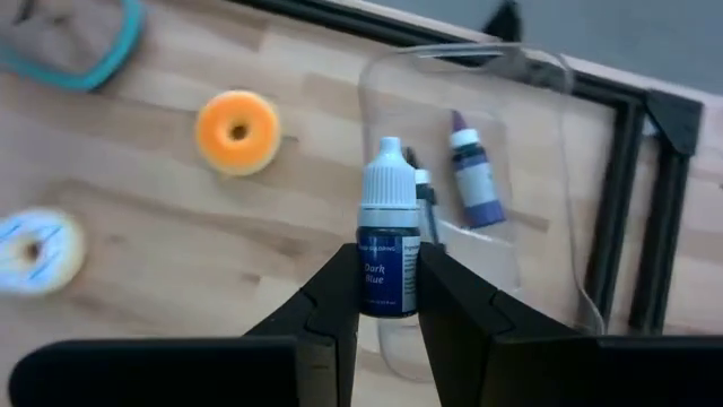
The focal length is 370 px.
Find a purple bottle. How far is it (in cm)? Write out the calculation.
Position in the image: (475, 179)
Opposite edges: (455, 111), (488, 225)
Size in pixels = sqrt((488 - 455)**2 + (225 - 111)**2) = 119 px
Actual size ~ 12.0 cm
Distance from the camera = focal length * actual size / size in pixels = 370 * 12.0 / 119 = 37.3 cm
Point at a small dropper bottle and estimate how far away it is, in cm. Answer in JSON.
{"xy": [385, 245], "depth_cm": 9.5}
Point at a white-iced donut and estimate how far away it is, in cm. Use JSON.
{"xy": [41, 253], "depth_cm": 34.3}
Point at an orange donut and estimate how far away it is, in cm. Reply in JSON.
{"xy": [236, 131], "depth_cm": 36.3}
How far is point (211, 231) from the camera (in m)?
0.375
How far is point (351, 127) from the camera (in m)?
0.390
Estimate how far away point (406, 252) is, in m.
0.095
